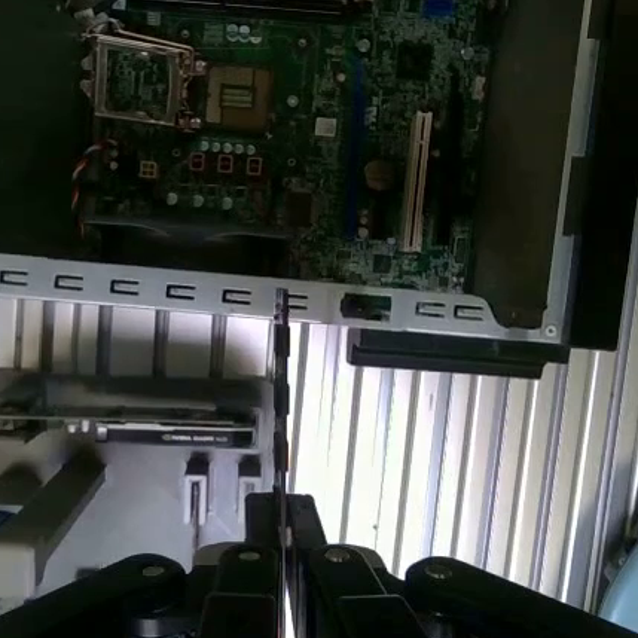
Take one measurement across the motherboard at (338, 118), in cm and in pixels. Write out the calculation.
True span: about 24.8 cm
Endpoints: (86, 96), (480, 131)
Apparent span = sqrt((480 - 86)^2 + (131 - 96)^2) = 396 px
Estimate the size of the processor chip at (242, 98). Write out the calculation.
True span: about 4.1 cm
Endpoints: (206, 96), (270, 101)
Apparent span = sqrt((270 - 206)^2 + (101 - 96)^2) = 64 px
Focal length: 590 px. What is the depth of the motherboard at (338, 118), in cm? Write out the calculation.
Distance from the camera = focal length * true span / apparent span = 590 * 24.8 / 396 = 36.9 cm
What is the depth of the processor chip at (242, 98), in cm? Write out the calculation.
Distance from the camera = focal length * true span / apparent span = 590 * 4.1 / 64 = 37.8 cm
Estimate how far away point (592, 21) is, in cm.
22.4
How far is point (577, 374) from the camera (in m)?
0.401
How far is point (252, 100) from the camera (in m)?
0.375
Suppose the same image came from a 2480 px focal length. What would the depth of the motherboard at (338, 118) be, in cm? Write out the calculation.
Distance from the camera = focal length * true span / apparent span = 2480 * 24.8 / 396 = 155.3 cm
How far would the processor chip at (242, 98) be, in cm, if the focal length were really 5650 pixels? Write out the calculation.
Distance from the camera = focal length * true span / apparent span = 5650 * 4.1 / 64 = 362.0 cm
